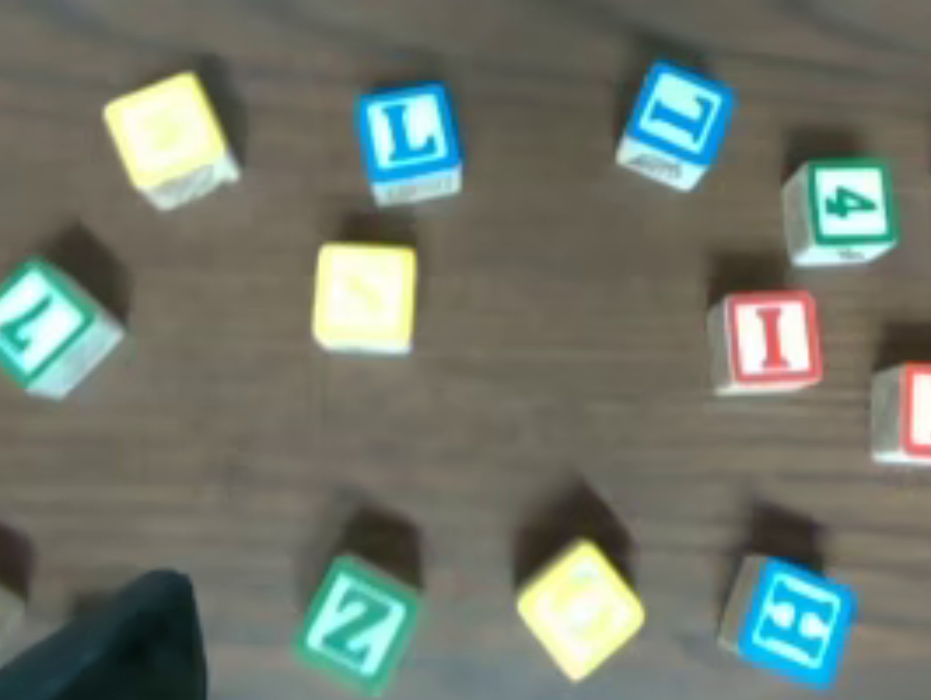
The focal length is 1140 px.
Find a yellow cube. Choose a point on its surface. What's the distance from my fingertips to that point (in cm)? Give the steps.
Where the fingertips would meet: at (581, 637), depth: about 9.5 cm
Yellow cube: at (579, 607), depth: about 34.6 cm
Ahead = object depth - fingertip depth = 34.6 - 9.5 = 25.1 cm
Right of the fingertips: about -0.3 cm
Down from the fingertips: about 7.9 cm
Distance = sqrt(ahead^2 + right^2 + down^2) = sqrt(25.1^2 + (-0.3)^2 + 7.9^2) = 26.3 cm
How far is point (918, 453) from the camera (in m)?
0.368
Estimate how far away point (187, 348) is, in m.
0.379
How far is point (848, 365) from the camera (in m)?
0.403
